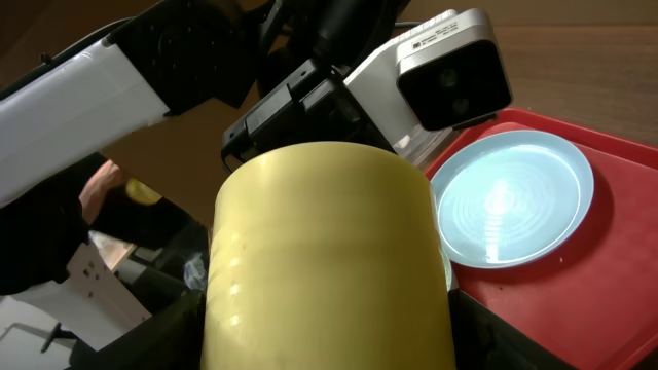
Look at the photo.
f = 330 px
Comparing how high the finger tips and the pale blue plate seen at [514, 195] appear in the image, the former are lower.
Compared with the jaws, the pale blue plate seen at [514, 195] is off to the right.
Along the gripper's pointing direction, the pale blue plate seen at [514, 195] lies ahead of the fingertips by 274 millimetres.
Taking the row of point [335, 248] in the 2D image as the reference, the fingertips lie below it.
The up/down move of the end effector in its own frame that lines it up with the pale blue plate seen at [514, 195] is 101 millimetres down.
